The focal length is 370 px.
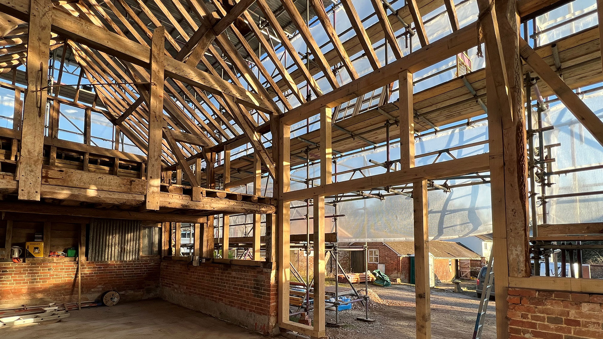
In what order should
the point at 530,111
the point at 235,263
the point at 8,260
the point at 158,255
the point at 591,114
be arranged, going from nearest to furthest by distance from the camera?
the point at 591,114 → the point at 530,111 → the point at 235,263 → the point at 8,260 → the point at 158,255

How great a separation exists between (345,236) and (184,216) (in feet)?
22.6

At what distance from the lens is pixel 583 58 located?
5.28 meters

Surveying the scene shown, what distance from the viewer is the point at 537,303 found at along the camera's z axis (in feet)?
12.4

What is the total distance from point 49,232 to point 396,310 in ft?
34.4

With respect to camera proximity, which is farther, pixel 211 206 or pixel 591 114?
pixel 211 206

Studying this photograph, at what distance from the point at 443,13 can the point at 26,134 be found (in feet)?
26.6

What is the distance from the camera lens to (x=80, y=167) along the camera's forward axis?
24.5 ft

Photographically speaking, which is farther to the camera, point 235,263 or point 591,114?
point 235,263

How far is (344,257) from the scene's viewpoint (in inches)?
810

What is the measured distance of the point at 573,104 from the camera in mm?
3971

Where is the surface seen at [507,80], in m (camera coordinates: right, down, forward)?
(2.25, -0.97, 3.99)

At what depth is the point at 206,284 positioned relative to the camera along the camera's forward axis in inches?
364

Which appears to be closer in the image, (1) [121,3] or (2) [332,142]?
(1) [121,3]

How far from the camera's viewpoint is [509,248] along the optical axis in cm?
409

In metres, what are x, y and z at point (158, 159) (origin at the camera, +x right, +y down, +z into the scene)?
(-2.34, -0.16, 5.98)

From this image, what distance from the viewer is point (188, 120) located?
32.1ft

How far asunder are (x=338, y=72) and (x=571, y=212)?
21.4ft

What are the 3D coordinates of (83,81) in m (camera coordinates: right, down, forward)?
(-10.11, -4.07, 16.94)

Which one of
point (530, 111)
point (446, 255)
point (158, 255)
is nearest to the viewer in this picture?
point (530, 111)

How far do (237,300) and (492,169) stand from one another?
5.96 m

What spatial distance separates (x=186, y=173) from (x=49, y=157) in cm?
261

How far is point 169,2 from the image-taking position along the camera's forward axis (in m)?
11.1
